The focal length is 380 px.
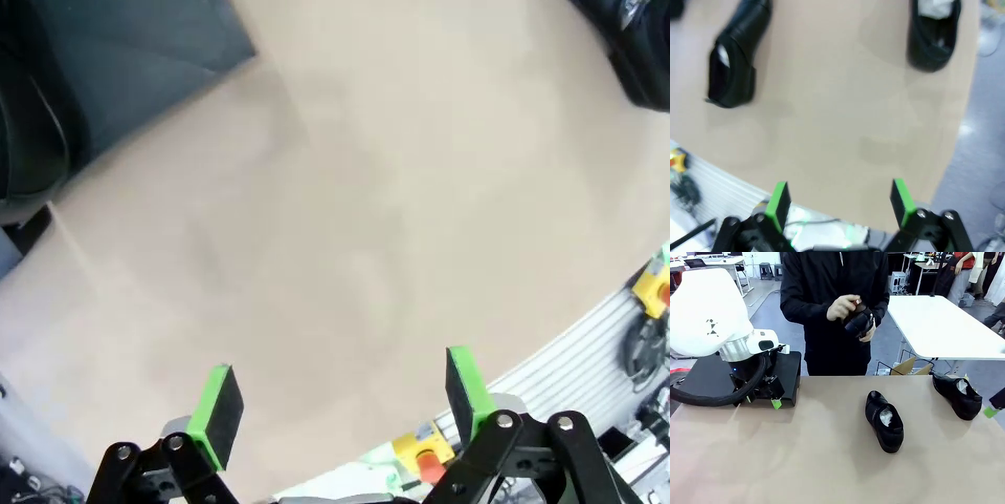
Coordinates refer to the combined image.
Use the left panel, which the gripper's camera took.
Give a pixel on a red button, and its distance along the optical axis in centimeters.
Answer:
(423, 462), 49.4 centimeters

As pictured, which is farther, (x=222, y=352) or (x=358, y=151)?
(x=222, y=352)

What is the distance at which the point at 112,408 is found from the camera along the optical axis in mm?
339

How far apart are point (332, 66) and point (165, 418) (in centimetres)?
37.0

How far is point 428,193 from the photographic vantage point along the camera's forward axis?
0.996ft

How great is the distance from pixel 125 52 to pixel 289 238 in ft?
0.613

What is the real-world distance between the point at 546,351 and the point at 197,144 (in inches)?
22.77

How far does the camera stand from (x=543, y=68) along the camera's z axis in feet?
0.904

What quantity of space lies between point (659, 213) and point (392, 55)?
1.217 feet

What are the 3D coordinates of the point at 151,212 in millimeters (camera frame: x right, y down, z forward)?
(-152, -37, 282)

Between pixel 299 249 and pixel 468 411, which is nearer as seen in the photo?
pixel 468 411

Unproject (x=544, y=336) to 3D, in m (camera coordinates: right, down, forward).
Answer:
(0.227, 0.086, 0.370)

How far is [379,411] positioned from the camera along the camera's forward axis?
0.372 metres

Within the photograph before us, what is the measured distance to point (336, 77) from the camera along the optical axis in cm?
26.6

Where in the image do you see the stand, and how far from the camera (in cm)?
(136, 54), 18.2 cm

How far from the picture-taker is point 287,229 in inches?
11.81

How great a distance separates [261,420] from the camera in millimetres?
361

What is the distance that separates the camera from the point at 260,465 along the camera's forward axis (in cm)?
38.3
